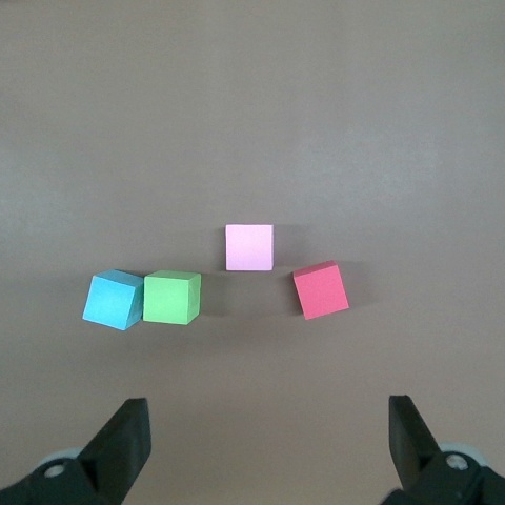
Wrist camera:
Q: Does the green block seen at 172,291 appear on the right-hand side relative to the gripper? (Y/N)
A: N
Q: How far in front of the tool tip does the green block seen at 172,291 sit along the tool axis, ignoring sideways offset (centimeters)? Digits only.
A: 36.8
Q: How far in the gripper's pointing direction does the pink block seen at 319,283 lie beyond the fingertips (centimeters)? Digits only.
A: 36.9
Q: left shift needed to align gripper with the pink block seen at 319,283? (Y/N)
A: N
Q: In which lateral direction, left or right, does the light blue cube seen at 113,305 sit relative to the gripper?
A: left
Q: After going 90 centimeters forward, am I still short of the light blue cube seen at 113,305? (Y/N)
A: N
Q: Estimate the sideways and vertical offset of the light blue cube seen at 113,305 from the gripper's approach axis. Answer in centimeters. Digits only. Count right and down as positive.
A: [-22.8, 5.1]
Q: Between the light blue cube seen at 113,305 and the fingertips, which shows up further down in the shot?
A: the fingertips
